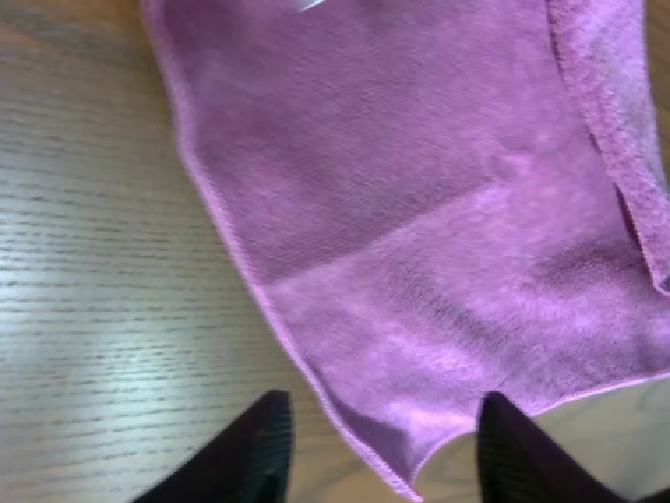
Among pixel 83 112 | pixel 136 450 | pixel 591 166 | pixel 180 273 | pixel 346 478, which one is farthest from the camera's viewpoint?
pixel 346 478

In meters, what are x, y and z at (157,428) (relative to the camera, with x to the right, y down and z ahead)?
(-0.078, 0.078, 0.207)

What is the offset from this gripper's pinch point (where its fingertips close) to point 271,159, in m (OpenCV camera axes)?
(-0.033, -0.069, 0.082)

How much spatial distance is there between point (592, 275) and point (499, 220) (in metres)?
0.091

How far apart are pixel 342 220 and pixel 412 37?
0.079 m

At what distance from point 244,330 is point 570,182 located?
18.5cm

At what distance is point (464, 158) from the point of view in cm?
20.8

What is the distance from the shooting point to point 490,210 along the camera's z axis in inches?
8.84

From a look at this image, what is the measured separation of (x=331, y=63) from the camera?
0.170 metres

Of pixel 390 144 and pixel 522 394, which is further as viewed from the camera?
pixel 522 394

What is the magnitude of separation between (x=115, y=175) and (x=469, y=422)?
0.247 metres

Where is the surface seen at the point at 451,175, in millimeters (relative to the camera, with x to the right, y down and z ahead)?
(55, -36, 209)

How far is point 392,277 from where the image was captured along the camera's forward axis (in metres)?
0.221

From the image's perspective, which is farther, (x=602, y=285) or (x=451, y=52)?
(x=602, y=285)

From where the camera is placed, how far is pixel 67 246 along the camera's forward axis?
0.164 m

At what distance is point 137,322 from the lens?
7.24 inches

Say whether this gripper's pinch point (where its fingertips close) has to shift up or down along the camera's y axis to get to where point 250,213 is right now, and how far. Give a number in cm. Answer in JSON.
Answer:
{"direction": "up", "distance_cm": 4.9}

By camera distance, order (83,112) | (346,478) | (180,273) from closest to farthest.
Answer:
1. (83,112)
2. (180,273)
3. (346,478)

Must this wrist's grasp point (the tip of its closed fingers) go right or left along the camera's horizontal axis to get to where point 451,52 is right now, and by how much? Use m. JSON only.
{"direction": "right", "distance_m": 0.040}

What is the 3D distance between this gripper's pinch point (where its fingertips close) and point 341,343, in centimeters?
13.3

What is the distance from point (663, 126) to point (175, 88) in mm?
272

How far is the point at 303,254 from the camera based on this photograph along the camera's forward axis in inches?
7.84

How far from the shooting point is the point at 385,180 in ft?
0.654

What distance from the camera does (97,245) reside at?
0.548 ft

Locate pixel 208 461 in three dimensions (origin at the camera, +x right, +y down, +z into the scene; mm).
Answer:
(-18, 29, 65)

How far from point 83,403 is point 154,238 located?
0.246 feet

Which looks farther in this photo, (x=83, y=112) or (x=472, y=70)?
(x=472, y=70)
